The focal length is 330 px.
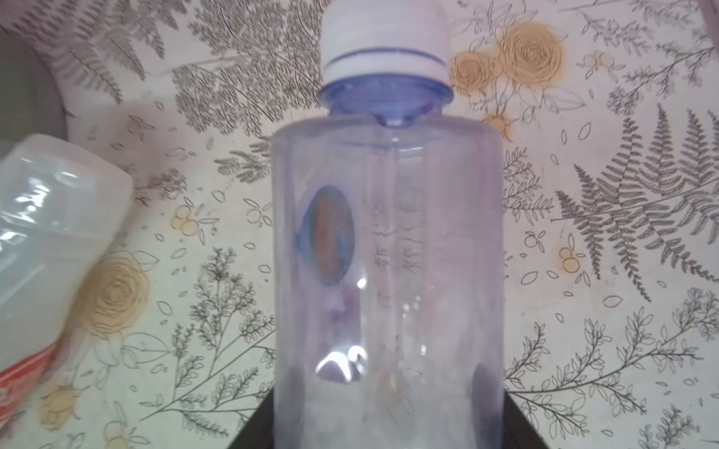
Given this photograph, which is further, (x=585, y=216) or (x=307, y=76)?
(x=307, y=76)

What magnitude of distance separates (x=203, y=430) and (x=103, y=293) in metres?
0.089

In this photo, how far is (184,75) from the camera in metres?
0.218

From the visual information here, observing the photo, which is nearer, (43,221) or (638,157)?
(43,221)

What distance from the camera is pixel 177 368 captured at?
0.626 ft

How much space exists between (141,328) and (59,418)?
0.178ft

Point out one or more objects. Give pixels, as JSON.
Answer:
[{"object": "bluish bottle", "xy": [389, 218]}]

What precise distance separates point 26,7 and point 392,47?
306 mm

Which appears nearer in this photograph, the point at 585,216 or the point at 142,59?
the point at 585,216

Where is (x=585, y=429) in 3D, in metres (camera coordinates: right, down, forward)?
(0.115, 0.096, 0.166)

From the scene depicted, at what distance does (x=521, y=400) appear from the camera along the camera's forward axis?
0.171 m

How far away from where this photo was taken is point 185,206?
20.4 cm

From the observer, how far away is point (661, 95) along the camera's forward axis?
186 mm

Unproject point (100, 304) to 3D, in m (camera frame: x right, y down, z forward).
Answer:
(-0.141, 0.040, 0.200)

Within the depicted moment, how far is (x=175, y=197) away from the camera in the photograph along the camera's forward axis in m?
0.206

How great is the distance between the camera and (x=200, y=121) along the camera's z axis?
8.35 inches

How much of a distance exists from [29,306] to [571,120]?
0.288 metres

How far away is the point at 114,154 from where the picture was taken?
0.702ft
